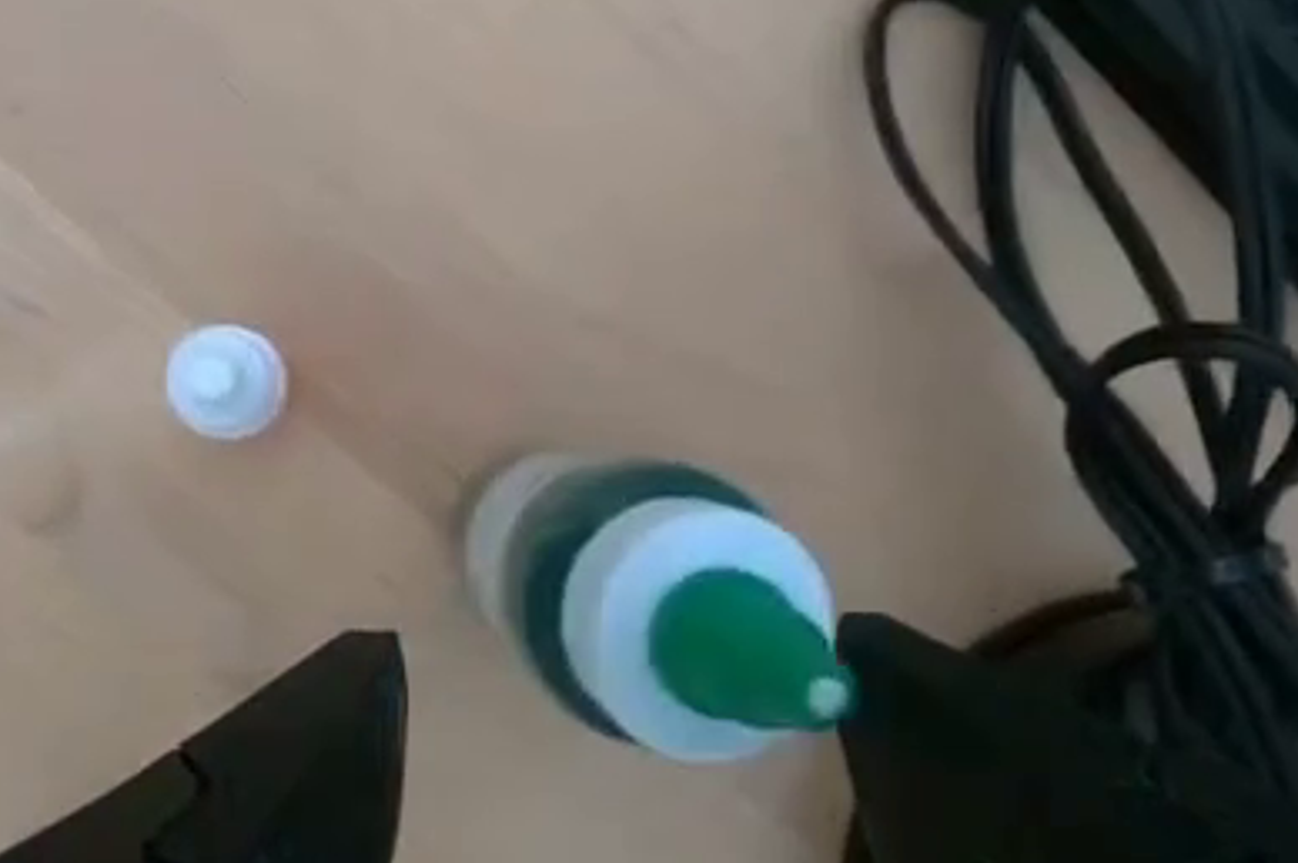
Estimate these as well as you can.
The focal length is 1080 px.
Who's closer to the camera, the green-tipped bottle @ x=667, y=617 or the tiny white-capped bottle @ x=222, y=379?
The green-tipped bottle.
